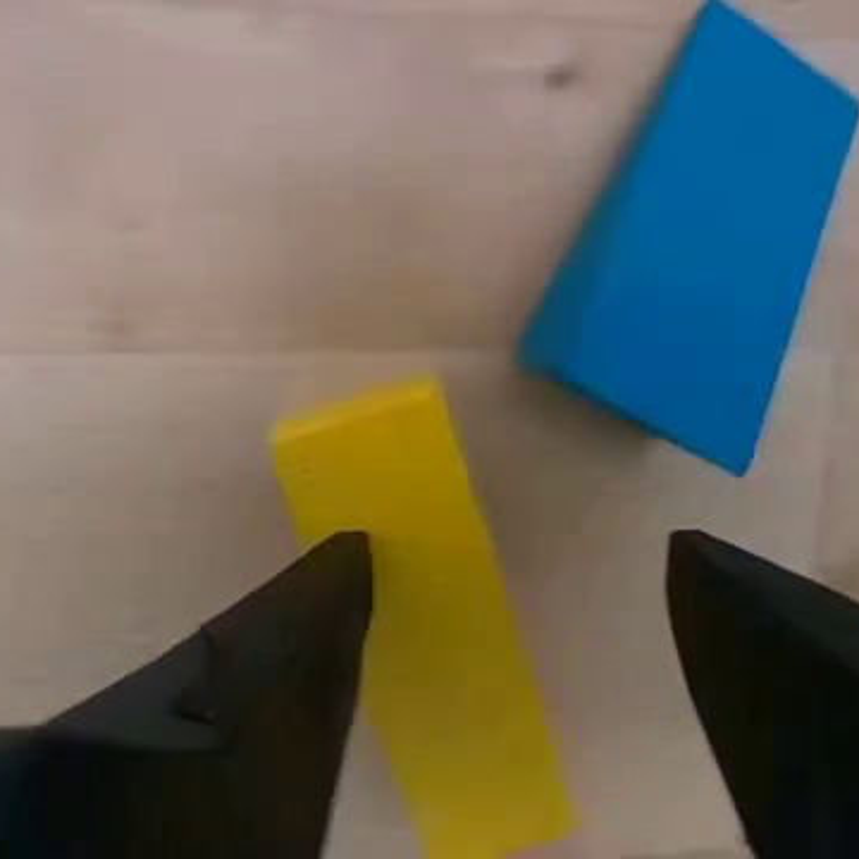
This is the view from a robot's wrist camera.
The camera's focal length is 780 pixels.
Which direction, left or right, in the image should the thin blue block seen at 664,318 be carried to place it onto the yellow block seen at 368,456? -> left
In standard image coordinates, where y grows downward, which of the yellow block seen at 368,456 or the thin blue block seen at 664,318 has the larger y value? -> the yellow block
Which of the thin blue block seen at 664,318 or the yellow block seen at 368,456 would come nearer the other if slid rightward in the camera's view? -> the yellow block
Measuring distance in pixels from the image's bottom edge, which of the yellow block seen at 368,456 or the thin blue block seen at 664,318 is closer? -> the yellow block
